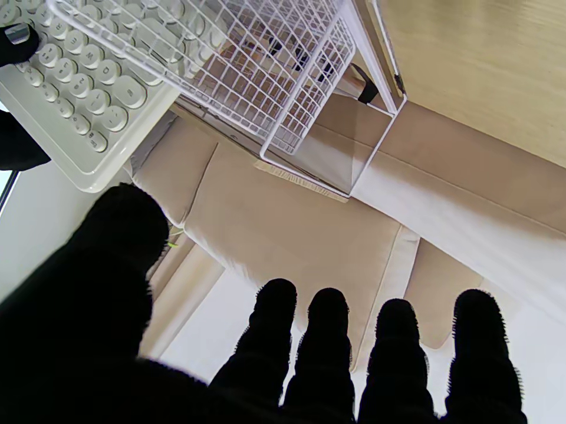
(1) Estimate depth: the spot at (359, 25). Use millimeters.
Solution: 301 millimeters
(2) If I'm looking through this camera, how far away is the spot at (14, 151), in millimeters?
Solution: 253 millimeters
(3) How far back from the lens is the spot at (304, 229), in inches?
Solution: 20.0 inches
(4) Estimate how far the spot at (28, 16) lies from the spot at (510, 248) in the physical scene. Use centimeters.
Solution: 52.1 centimeters
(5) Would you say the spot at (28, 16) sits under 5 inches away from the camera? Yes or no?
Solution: no
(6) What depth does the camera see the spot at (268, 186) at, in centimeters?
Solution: 54.6 centimeters
